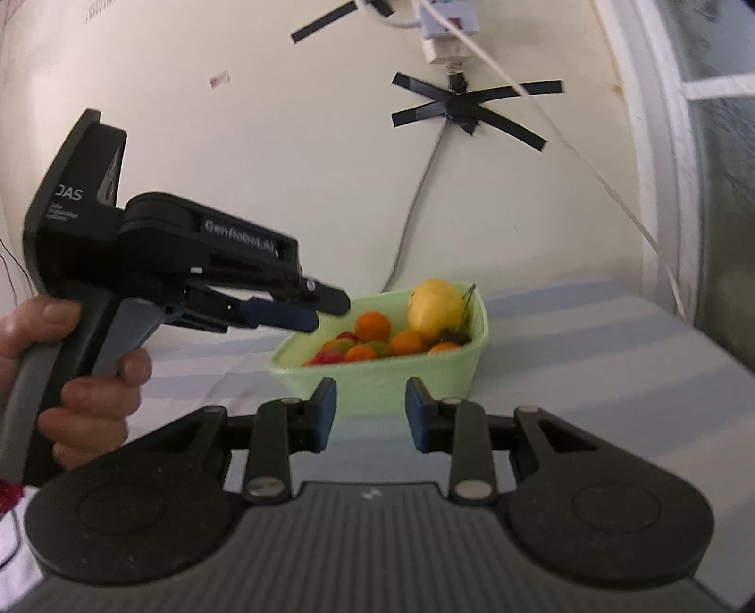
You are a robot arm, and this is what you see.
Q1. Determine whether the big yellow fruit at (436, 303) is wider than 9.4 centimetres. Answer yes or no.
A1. No

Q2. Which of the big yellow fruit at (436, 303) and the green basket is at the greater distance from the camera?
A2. The big yellow fruit

